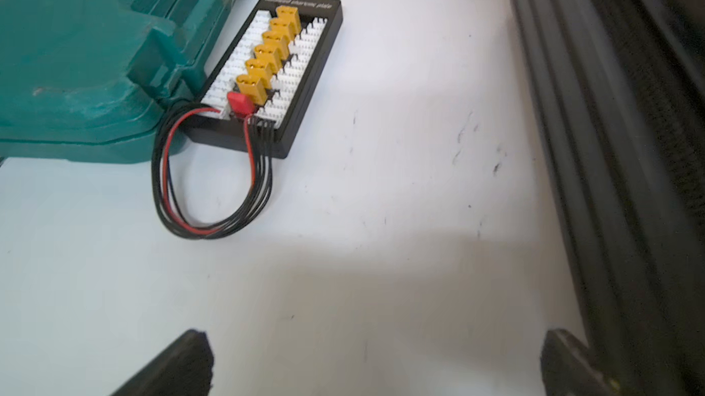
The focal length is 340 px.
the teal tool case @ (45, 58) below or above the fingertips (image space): Above.
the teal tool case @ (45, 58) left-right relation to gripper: Left.
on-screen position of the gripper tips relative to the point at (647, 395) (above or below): Above.
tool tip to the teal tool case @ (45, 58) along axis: 12.4 cm.
